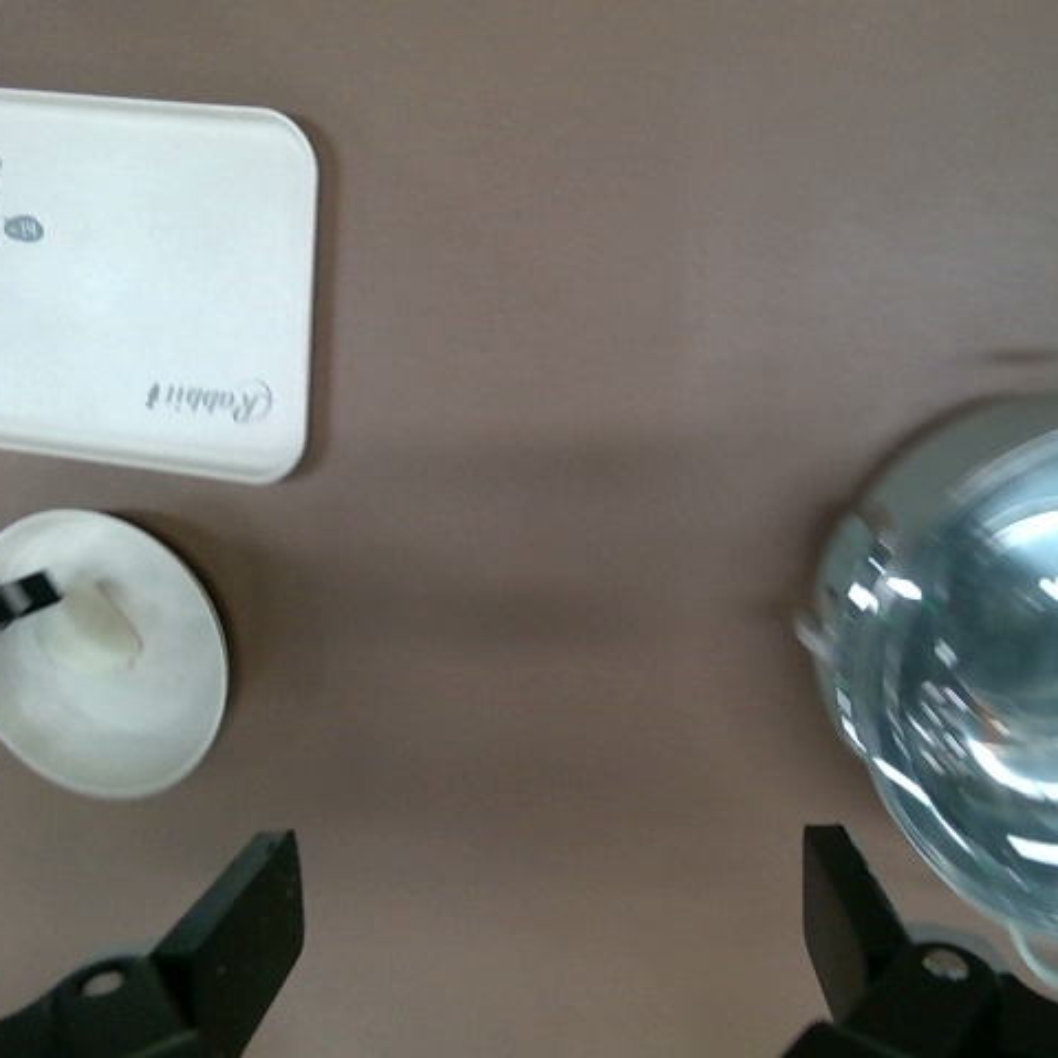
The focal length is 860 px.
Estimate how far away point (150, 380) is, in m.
0.539
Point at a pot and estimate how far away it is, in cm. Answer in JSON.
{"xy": [1056, 627], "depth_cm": 44.2}
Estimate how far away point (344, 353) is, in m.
0.520
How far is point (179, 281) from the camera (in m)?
0.523
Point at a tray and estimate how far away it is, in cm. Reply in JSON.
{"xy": [106, 254], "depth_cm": 52.8}
